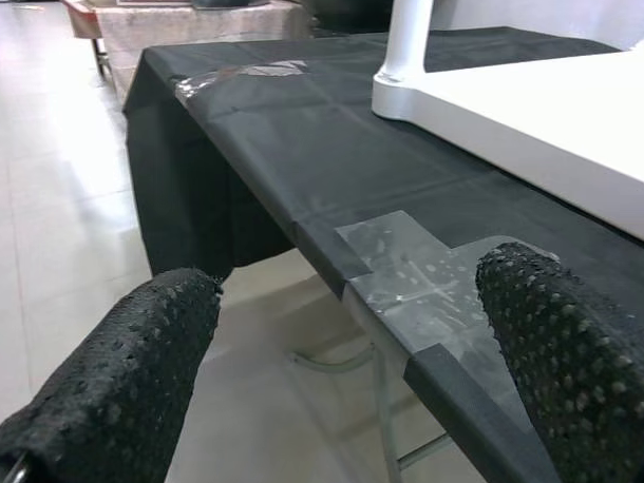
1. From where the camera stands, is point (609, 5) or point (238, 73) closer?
Point (238, 73) is nearer the lens.
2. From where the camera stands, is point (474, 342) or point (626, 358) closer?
Point (626, 358) is nearer the lens.
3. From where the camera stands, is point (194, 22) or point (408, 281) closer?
Point (408, 281) is nearer the lens.
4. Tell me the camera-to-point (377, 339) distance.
The camera is 23.5 cm from point (377, 339).
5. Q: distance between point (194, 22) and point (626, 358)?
Straight line: 133.7 cm.
